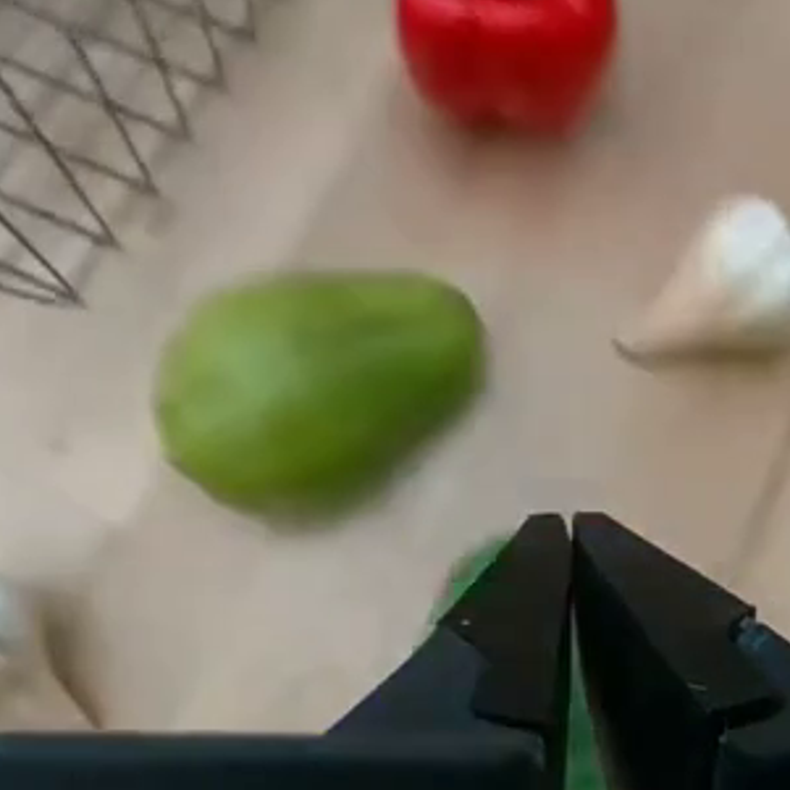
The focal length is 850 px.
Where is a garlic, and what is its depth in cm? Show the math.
Location: (741, 300)
Endpoints: (680, 264), (786, 345)
Apparent size = √((786 − 680)² + (345 − 264)²) = 133 px
Real size ≈ 4.3 cm
Depth = focal length × real size / apparent size = 850 × 4.3 / 133 = 27.5 cm
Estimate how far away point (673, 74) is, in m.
0.329
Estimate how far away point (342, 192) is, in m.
0.318
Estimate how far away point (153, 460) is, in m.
0.290
